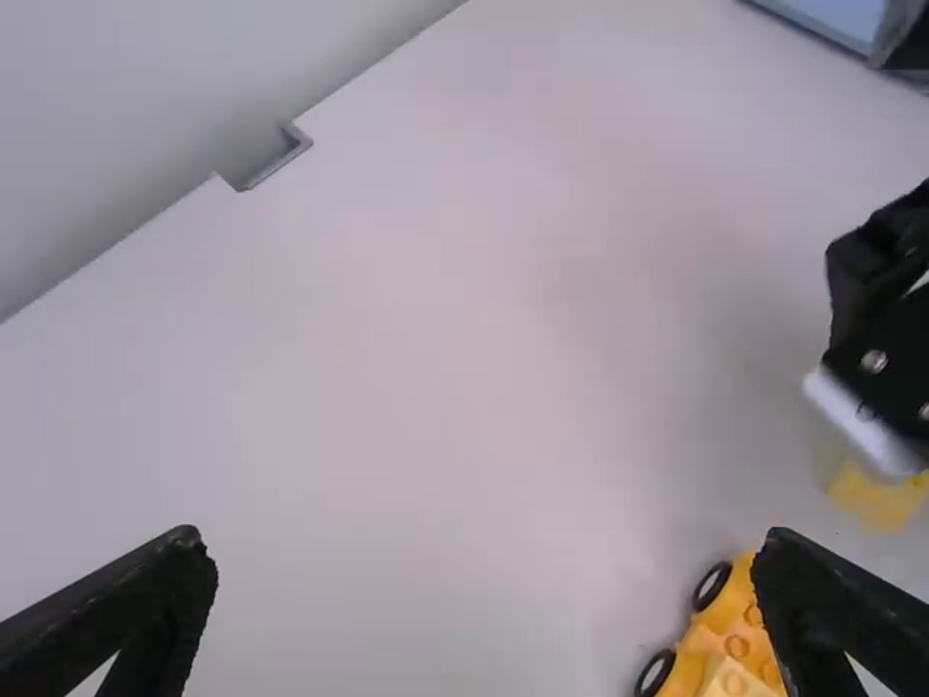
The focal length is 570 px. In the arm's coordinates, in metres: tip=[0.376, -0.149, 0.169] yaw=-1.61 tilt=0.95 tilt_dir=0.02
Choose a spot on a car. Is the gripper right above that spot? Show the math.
Car: pixel (722, 639)
Spot straight below the gripper: (516, 620)
Error right in the image ~ 0.089 m
Error up in the image ~ -0.010 m
Image right, in the arm's axes = (cos(yaw), sin(yaw)) = (cos(-1.61), sin(-1.61)) = (-0.039, -0.999)
Image up, in the arm's axes = (-sin(yaw), cos(yaw)) = (0.999, -0.039)
Move = error right * image right + error up * image up = 0.089 * (-0.039, -0.999) + (-0.010) * (0.999, -0.039) = (-0.013, -0.089) m
Target = tip + move = (0.376, -0.149) + (-0.013, -0.089) = (0.363, -0.238) m
Length of the move = sqrt((-0.013)**2 + (-0.089)**2) = 0.090 m
Lined up (within 0.02 m)? 0.090 >= 0.02, so no
